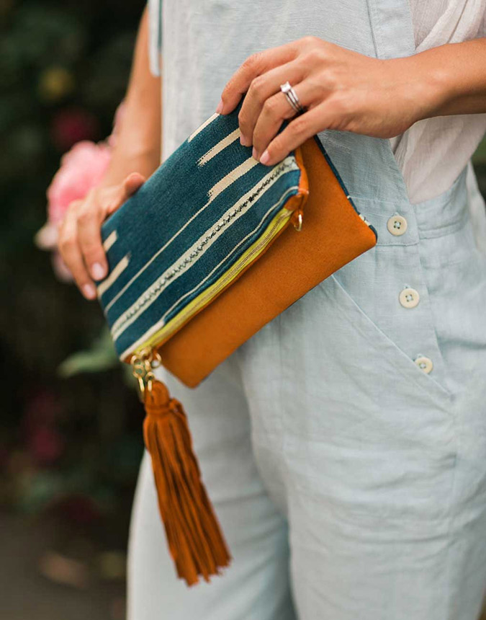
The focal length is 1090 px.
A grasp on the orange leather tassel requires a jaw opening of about 3.5 centimeters.
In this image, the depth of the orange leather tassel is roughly 81.9 centimeters.
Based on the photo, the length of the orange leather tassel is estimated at 15.5 centimeters.
